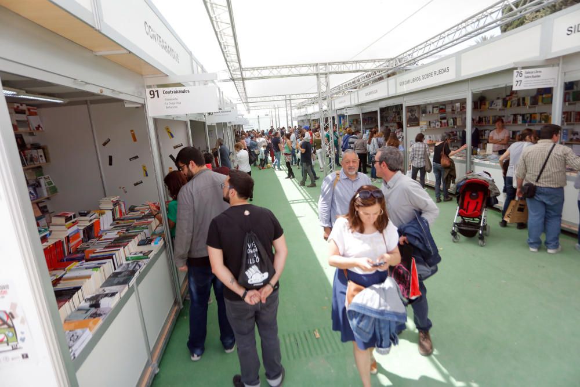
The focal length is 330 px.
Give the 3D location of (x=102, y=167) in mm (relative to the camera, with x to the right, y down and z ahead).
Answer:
(-2494, -340, 4359)

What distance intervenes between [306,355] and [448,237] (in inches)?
128

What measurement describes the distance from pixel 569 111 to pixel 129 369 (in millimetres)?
7712

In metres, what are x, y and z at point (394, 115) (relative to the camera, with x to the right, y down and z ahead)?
(4.10, -3.08, 12.87)

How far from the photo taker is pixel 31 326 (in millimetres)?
1392

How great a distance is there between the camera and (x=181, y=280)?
379cm

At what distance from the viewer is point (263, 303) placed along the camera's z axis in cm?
211

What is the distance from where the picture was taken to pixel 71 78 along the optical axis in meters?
1.90

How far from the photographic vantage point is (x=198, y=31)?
7.18m

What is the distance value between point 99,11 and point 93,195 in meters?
3.24

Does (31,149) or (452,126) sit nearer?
(31,149)

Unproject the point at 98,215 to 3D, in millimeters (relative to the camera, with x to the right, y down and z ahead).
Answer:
(-2060, 238, 3523)

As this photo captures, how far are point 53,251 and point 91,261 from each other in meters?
0.36

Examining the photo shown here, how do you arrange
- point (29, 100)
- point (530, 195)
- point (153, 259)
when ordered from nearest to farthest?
point (153, 259) → point (29, 100) → point (530, 195)

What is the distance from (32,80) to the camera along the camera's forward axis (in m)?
2.32

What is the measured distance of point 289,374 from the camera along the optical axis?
2.50 metres

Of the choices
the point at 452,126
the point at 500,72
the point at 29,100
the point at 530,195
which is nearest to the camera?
the point at 29,100

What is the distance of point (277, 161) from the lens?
1398 cm

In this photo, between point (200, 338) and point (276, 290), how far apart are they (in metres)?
1.03

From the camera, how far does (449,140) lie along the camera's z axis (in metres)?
9.02

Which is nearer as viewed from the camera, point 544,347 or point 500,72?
point 544,347

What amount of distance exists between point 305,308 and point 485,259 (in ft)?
8.01

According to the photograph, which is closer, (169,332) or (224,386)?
(224,386)
